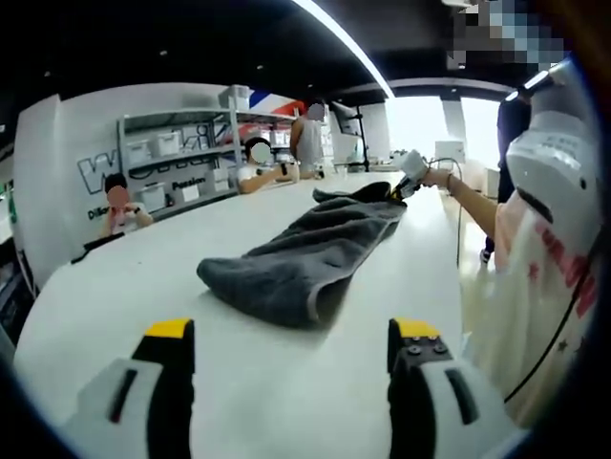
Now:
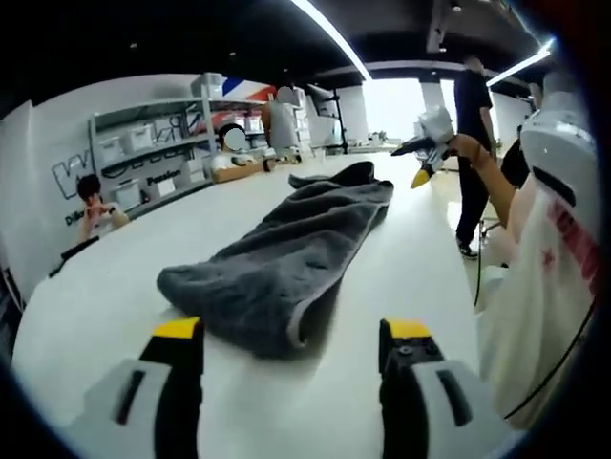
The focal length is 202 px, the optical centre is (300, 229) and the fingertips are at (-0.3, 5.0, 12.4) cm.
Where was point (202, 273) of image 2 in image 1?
[238, 264]
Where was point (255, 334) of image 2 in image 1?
[280, 309]
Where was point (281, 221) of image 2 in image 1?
[304, 229]
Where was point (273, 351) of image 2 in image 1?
[293, 322]
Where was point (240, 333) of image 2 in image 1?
[268, 307]
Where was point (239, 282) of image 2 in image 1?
[270, 270]
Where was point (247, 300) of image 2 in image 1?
[277, 282]
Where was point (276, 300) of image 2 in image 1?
[300, 281]
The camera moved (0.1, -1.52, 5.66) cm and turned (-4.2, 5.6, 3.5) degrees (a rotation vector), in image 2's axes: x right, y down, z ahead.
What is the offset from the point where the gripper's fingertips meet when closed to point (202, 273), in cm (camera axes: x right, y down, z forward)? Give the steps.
Same point in image 1: (238, 264)
Lens distortion: too large to triangulate
Depth ≈ 20.7 cm
Right of the camera ≈ -11.1 cm
Down from the camera ≈ 4.9 cm
From the fingertips = (right, down, depth) − fingertips = (-11.1, 4.9, 20.7) − (-0.3, 5.0, 12.4) = (-10.8, -0.1, 8.3) cm
Is that point where the fingertips would close? no
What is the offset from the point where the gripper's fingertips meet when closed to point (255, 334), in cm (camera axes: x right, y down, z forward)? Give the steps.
Same point in image 1: (280, 309)
Lens distortion: too large to triangulate
Depth ≈ 14.1 cm
Right of the camera ≈ -3.5 cm
Down from the camera ≈ 8.2 cm
From the fingertips = (right, down, depth) − fingertips = (-3.5, 8.2, 14.1) − (-0.3, 5.0, 12.4) = (-3.2, 3.2, 1.7) cm
Is that point where the fingertips would close? no
